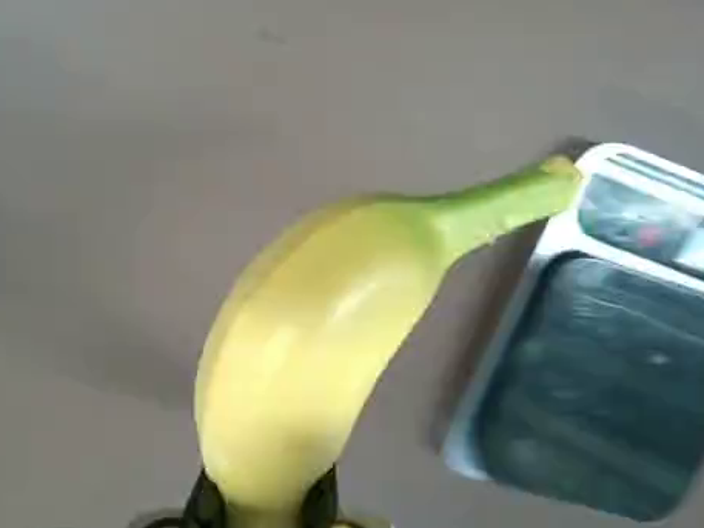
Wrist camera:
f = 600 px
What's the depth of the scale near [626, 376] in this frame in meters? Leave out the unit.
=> 0.347
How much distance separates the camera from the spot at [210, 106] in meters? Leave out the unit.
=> 0.305
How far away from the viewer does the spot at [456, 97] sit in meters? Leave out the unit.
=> 0.321
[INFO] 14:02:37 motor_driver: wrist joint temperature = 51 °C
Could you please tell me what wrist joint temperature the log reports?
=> 51 °C
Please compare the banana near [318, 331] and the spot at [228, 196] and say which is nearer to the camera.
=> banana near [318, 331]
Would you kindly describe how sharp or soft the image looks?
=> The image is rather soft and slightly blurry, with low detail overall.
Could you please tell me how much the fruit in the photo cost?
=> I can't tell its price from the photo.
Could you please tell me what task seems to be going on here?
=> Picking up and moving a banana
